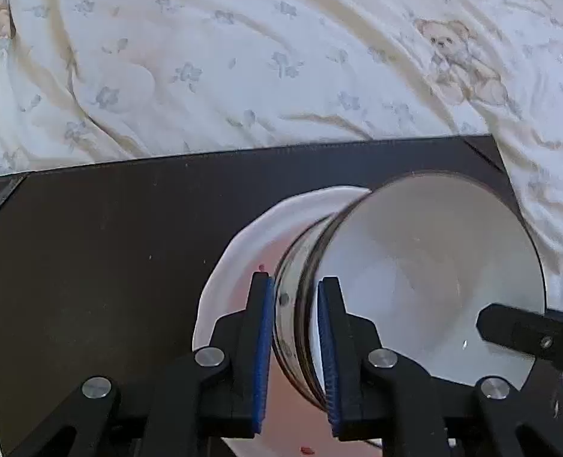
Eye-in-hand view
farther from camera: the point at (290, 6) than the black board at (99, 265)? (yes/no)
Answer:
Yes
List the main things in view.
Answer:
In view are black gripper fingers, white round dishes, a pink dish, a dark flat surface and a light cloth printed with bears and flowers.
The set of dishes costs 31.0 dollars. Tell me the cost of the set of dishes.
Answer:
The set of dishes costs 31.0 dollars.
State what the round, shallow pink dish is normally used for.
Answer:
It is normally used for holding or serving food.
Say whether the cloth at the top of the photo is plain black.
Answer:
No, the cloth at the top is not plain black.
